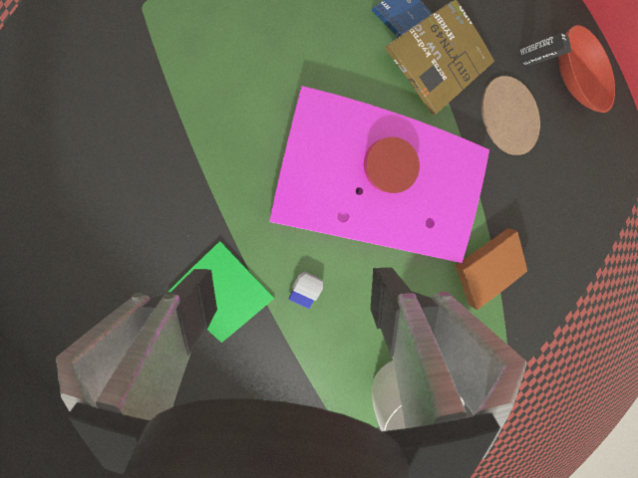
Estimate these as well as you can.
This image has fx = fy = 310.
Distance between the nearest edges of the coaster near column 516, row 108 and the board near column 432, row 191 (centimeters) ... 2
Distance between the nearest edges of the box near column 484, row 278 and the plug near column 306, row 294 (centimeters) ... 15
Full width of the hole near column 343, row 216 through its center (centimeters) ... 1
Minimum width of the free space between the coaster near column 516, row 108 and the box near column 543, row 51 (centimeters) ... 3
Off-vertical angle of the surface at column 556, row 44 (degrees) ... 0
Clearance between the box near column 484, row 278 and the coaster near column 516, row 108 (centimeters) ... 9
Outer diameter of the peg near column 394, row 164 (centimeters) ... 5
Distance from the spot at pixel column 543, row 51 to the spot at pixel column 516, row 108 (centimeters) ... 8
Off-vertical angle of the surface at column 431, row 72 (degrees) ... 80
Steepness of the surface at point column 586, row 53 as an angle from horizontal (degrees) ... 52
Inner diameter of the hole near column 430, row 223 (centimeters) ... 1
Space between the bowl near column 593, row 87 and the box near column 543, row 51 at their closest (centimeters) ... 4
